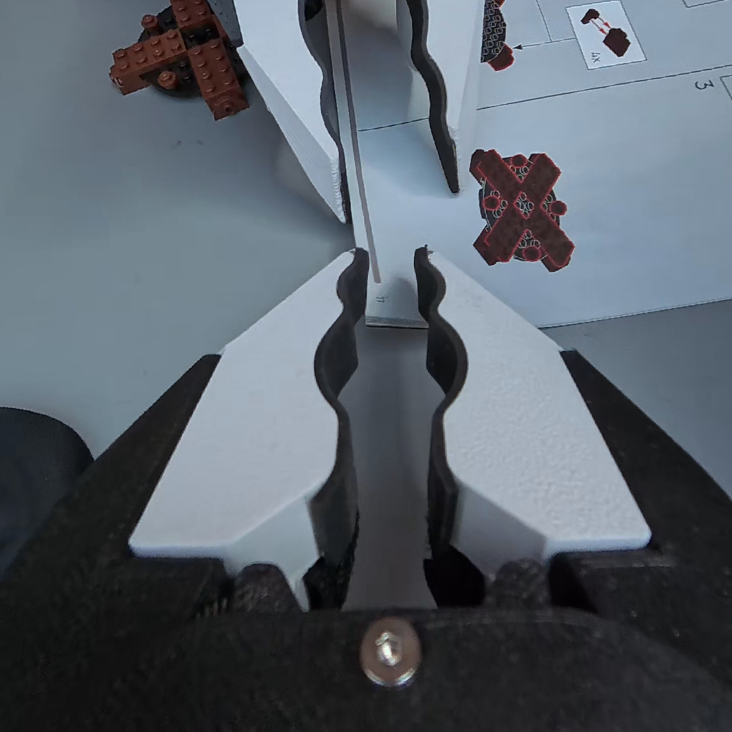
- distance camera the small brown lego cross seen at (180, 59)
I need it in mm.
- 216mm, roughly.
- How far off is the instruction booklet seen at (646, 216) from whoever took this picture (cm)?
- Close to 16.9cm.
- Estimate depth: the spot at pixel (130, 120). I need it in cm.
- The camera is 22.0cm from the spot at pixel (130, 120).
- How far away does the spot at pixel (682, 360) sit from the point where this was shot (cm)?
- Maybe 15.5cm.
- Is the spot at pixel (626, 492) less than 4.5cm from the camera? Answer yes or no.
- no
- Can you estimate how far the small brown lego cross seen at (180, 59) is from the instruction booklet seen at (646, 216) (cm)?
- Roughly 20.6cm in a straight line.
